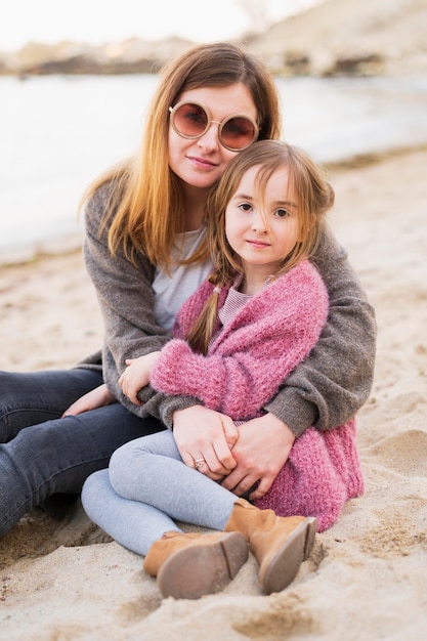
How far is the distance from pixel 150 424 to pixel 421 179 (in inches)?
316

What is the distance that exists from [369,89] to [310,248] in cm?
2735

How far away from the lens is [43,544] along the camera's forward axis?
2424 mm

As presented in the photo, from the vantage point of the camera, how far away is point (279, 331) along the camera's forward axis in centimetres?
223

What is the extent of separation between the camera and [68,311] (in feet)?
17.3

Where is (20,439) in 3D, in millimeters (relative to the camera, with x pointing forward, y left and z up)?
(2260, 644, -399)

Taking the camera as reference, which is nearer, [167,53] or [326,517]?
[326,517]

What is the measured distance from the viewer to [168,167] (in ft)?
8.50

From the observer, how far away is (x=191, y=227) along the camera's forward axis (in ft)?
9.05

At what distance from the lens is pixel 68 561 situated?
2119mm

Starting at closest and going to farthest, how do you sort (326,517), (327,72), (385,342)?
(326,517) → (385,342) → (327,72)

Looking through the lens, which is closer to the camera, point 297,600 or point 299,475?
point 297,600

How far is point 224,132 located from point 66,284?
389 cm

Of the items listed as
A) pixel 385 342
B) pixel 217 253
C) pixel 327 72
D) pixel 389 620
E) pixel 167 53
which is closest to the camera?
pixel 389 620

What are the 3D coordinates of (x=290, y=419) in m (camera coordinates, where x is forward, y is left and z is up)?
(2.15, -0.24, -0.32)

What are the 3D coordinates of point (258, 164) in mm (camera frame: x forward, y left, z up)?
(2320, -155, 536)

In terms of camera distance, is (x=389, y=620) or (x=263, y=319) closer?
(x=389, y=620)

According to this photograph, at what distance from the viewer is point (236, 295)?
7.95ft

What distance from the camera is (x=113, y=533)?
2.12m

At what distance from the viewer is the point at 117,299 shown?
8.47ft

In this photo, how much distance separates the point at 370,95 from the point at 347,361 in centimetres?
2387

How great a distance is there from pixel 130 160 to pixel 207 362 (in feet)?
3.31

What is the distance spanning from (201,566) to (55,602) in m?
0.45
